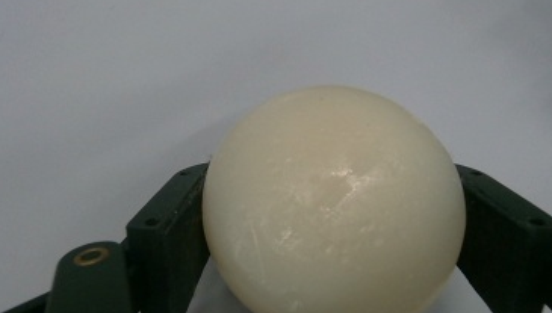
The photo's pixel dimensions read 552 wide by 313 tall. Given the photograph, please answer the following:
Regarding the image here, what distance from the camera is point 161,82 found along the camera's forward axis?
0.14m

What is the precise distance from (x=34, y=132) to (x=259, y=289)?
112 millimetres

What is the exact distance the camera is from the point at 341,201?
6.8 centimetres

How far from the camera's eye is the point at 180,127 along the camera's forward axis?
5.11 inches

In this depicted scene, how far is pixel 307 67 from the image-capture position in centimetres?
14.7

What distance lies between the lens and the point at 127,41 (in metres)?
0.15

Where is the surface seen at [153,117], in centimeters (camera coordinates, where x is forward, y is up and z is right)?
(13.2, 1.5, -4.8)

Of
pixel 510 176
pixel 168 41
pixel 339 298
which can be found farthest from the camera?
pixel 168 41

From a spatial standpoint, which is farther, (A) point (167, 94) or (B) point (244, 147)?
(A) point (167, 94)

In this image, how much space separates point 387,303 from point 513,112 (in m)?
0.12

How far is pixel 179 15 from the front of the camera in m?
0.16

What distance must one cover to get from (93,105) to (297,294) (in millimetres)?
113

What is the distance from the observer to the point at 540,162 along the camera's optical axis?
129mm

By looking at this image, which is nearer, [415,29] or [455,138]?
[455,138]

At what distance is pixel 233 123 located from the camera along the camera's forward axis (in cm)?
13.2

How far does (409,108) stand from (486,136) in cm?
3.4

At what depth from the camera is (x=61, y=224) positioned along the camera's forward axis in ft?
0.36

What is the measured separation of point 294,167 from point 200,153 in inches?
2.45

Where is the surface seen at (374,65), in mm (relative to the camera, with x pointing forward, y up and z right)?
(149, 41, 45)

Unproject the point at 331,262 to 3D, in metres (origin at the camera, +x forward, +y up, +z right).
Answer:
(0.065, -0.021, 0.011)

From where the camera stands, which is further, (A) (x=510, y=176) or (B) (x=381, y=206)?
(A) (x=510, y=176)

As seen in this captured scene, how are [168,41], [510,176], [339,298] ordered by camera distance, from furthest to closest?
[168,41] → [510,176] → [339,298]

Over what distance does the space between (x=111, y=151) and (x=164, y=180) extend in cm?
2.4
